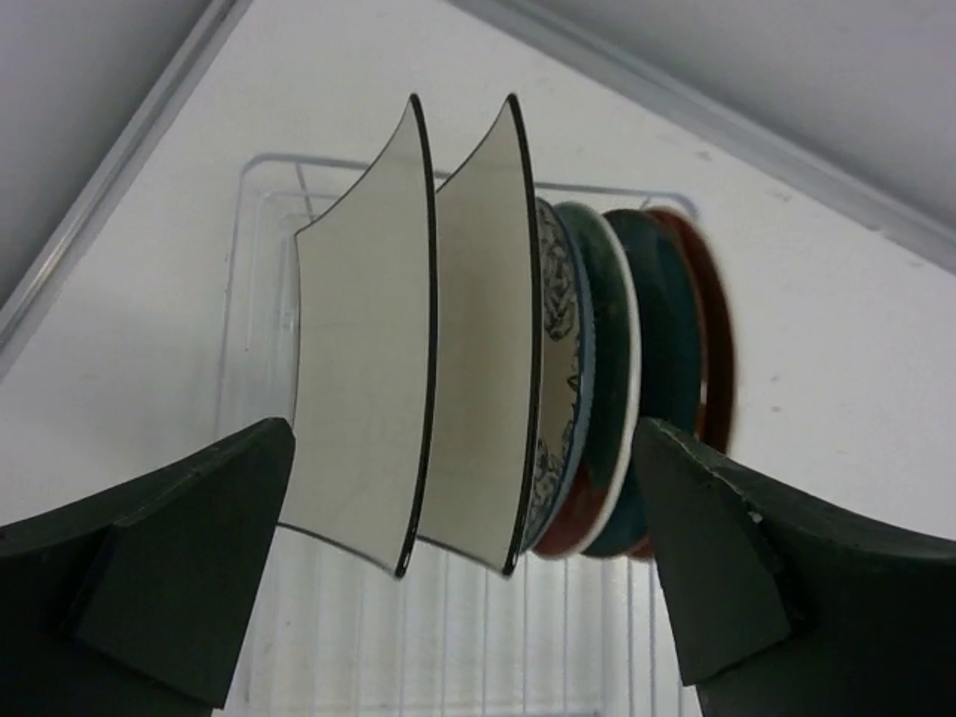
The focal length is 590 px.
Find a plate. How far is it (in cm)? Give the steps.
Position in the image: (489, 262)
Opposite edges: (474, 559), (498, 116)
Size in the image = √((498 - 474)² + (559 - 116)²) = 444 px
True size ≈ 20.8 cm
Distance from the camera = focal length × true size / size in the image = 590 × 20.8 / 444 = 27.6 cm
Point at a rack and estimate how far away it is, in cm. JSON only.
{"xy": [569, 638], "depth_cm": 44.6}
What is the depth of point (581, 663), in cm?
44.5
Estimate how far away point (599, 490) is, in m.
0.275
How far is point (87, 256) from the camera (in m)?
0.441
